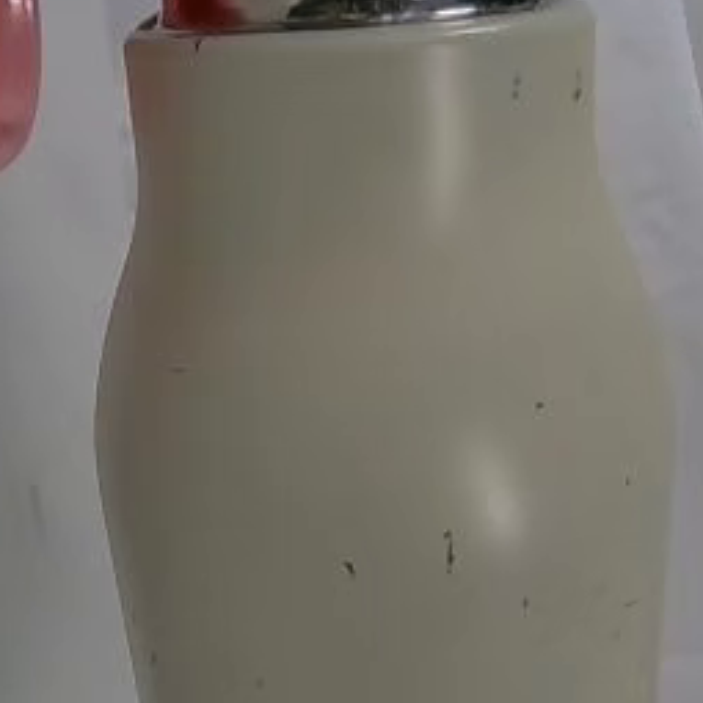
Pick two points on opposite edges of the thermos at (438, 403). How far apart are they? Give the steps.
True span: about 6.5 cm
Endpoints: (97, 403), (671, 403)
Span in pixels = 671 - 97 = 574 px
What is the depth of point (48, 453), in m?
0.375
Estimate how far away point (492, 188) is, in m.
0.104
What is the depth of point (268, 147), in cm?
10.3
